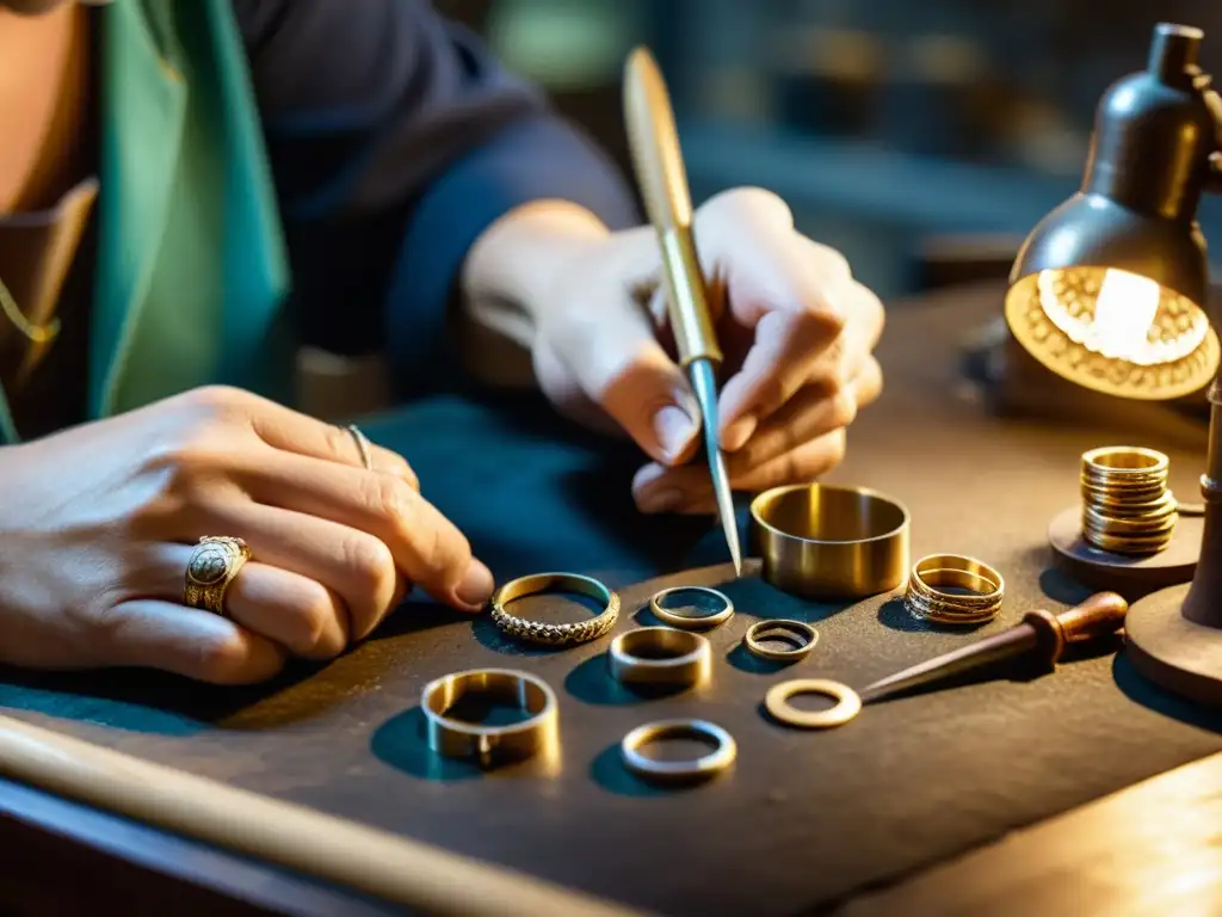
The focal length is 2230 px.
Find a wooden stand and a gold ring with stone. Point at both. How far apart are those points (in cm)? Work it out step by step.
Wooden stand: at (1122, 564), depth ~ 59.5 cm
Gold ring with stone: at (213, 571), depth ~ 56.1 cm
Gap in the image plane ~ 23.7 cm
Depth gap = 59.5 - 56.1 = 3.4 cm
Straight-line distance = sqrt(gap in the image plane**2 + depth gap**2) = sqrt(23.7**2 + 3.4**2) = 23.9 cm
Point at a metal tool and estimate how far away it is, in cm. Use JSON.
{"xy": [678, 257], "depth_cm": 66.8}
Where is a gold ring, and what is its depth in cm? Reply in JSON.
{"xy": [492, 736], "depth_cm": 51.9}
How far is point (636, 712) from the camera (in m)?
0.542
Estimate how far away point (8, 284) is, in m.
0.732
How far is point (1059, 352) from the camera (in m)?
0.592
